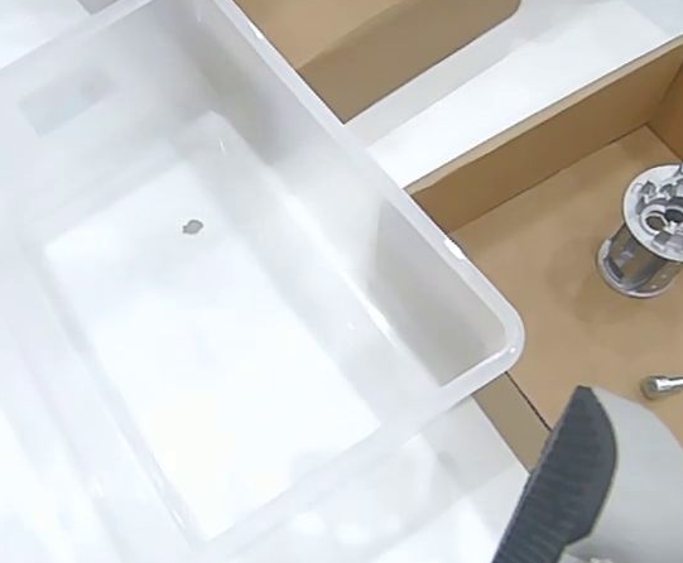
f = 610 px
- point (630, 126) vs point (513, 447) nearer: point (513, 447)
- point (587, 210) vs point (576, 429) nearer: point (576, 429)
- point (432, 129) vs point (504, 150) nearer: point (504, 150)
